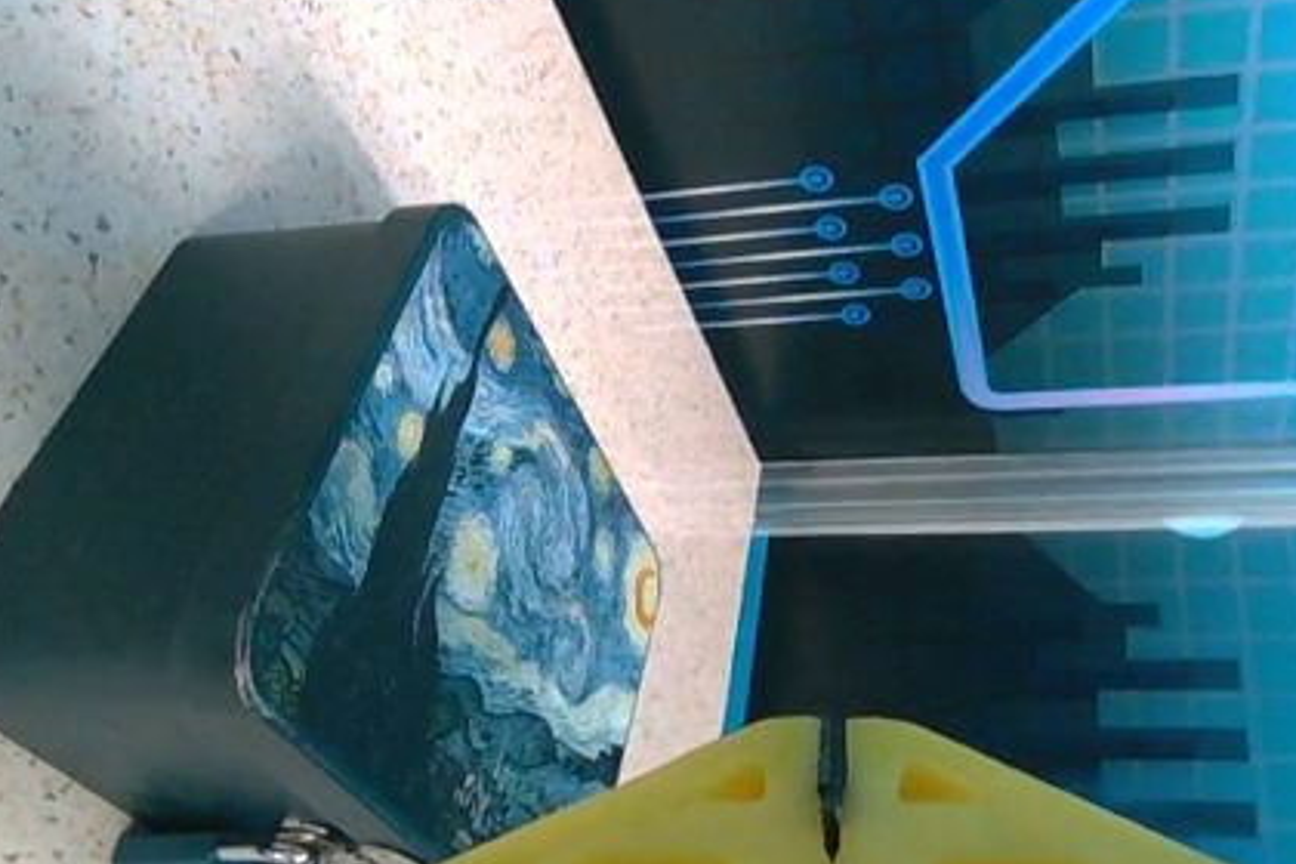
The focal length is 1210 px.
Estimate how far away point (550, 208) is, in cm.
51.4
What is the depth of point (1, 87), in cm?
25.1
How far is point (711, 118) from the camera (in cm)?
60.8
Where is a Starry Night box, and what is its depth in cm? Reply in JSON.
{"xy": [319, 566], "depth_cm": 22.9}
